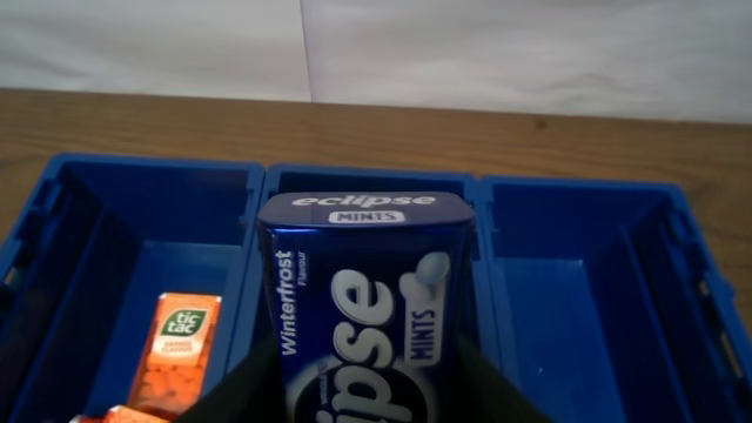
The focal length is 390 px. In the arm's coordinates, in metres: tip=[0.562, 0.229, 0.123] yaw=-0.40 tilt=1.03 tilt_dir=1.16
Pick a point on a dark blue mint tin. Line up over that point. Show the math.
Dark blue mint tin: pixel (364, 317)
Spot straight below the gripper: (375, 333)
Error right in the picture ~ -0.002 m
Error up in the picture ~ -0.005 m, ignoring height (the point only appears above the landing spot because of the viewpoint)
Picture right, in the arm's axes = (cos(yaw), sin(yaw)) = (cos(-0.40), sin(-0.40)) = (0.921, -0.389)
Picture up, in the arm's axes = (-sin(yaw), cos(yaw)) = (0.389, 0.921)
Move = error right * picture right + error up * picture up = -0.002 * (0.921, -0.389) + (-0.005) * (0.389, 0.921) = (-0.004, -0.004) m
Target = tip + move = (0.562, 0.229) + (-0.004, -0.004) = (0.558, 0.225) m
Length of the move = sqrt((-0.004)**2 + (-0.004)**2) = 0.006 m
Lined up before moving (within 0.02 m)? 0.006 < 0.02, so yes
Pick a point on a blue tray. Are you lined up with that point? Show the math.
Blue tray: pixel (588, 206)
Spot straight below the gripper: (375, 333)
Error right in the picture ~ 0.110 m
Error up in the picture ~ 0.083 m
Picture right, in the arm's axes = (cos(yaw), sin(yaw)) = (cos(-0.40), sin(-0.40)) = (0.921, -0.389)
Picture up, in the arm's axes = (-sin(yaw), cos(yaw)) = (0.389, 0.921)
Move = error right * picture right + error up * picture up = 0.110 * (0.921, -0.389) + 0.083 * (0.389, 0.921) = (0.134, 0.034) m
Target = tip + move = (0.562, 0.229) + (0.134, 0.034) = (0.696, 0.263) m
Length of the move = sqrt(0.134**2 + 0.034**2) = 0.138 m
Lined up (within 0.02 m)? 0.138 >= 0.02, so no
